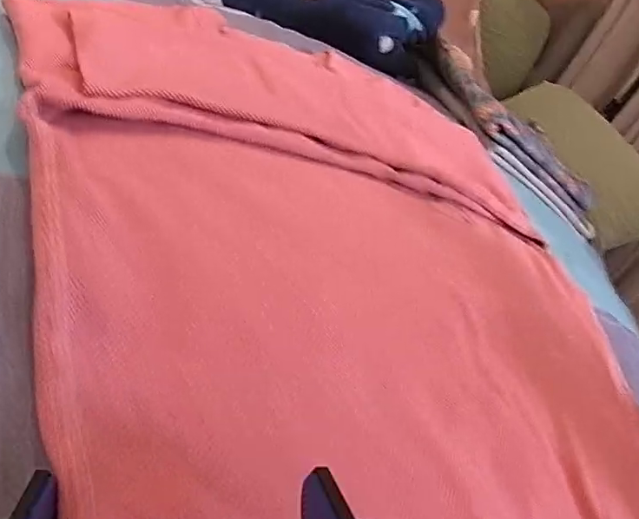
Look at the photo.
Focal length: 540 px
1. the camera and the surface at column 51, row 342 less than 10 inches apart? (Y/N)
Y
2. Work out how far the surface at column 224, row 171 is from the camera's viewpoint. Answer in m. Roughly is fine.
Somewhere near 0.23 metres.
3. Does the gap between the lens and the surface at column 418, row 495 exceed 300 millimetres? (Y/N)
N
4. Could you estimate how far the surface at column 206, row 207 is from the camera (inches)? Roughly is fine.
The surface at column 206, row 207 sits about 8 inches away.
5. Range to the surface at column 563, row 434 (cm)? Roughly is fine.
The depth is 23 centimetres.
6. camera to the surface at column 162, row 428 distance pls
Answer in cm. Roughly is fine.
Somewhere near 12 centimetres.
